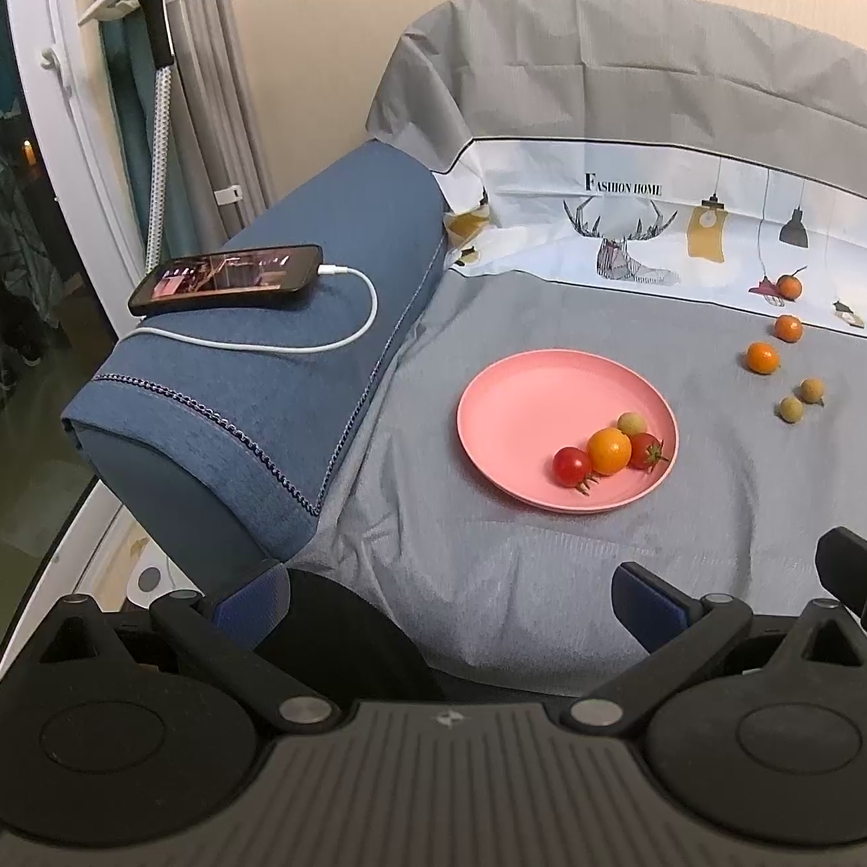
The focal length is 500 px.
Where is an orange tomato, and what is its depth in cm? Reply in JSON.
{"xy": [609, 447], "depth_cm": 39.2}
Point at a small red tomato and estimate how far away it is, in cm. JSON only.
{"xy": [572, 465], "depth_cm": 39.0}
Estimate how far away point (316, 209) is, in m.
0.482
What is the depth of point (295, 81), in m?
0.799
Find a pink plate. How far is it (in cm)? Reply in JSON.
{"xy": [531, 405], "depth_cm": 46.6}
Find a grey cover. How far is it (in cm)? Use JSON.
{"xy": [720, 79], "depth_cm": 50.7}
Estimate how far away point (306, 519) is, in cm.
33.4
